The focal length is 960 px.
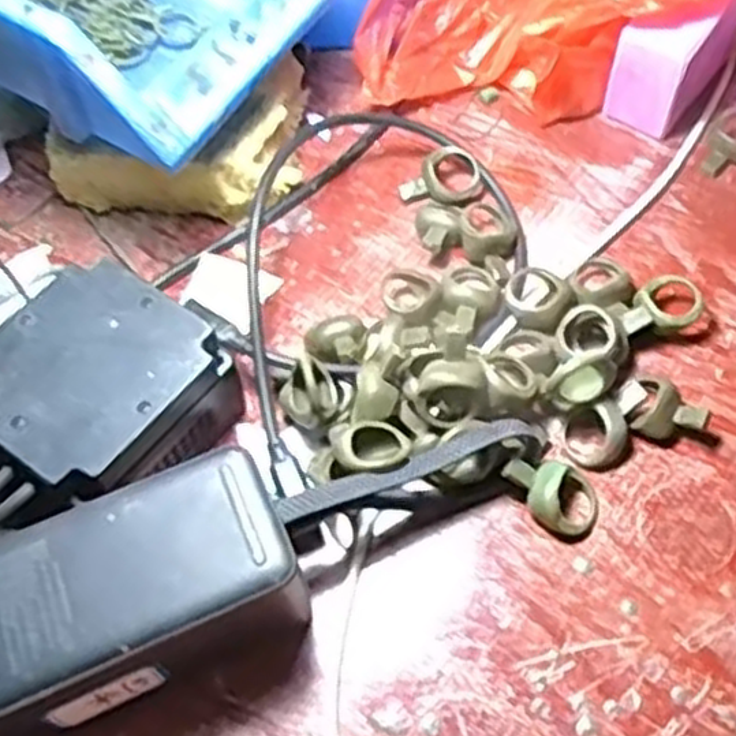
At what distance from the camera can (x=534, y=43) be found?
437 mm

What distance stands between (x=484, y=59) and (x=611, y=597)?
10.65 inches

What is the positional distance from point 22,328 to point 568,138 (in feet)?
0.87

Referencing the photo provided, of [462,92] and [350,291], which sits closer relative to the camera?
[350,291]

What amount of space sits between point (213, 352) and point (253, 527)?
78mm

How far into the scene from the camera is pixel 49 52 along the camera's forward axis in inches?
14.37

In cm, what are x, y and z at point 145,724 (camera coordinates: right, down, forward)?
(-7.2, 11.6, 32.8)

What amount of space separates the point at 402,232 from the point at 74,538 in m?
0.20

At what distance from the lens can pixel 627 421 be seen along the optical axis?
0.36 m

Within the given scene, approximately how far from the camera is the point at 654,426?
0.36 meters

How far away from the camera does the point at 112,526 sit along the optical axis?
317mm

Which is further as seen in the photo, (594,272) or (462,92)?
(462,92)

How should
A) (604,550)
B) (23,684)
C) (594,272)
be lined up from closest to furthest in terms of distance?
(23,684)
(604,550)
(594,272)

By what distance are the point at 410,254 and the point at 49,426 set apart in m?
0.17

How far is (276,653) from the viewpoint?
33.8cm

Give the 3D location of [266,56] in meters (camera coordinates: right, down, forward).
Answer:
(-0.042, -0.131, 0.399)

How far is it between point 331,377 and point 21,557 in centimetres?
12.5

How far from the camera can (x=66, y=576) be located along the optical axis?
1.013 ft

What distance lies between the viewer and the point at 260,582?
304 millimetres

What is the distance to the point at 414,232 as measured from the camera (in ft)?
1.42

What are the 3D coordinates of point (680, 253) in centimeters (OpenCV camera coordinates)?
(13.9, -5.1, 41.7)

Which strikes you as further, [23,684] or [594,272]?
[594,272]

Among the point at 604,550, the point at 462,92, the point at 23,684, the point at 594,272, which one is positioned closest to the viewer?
the point at 23,684
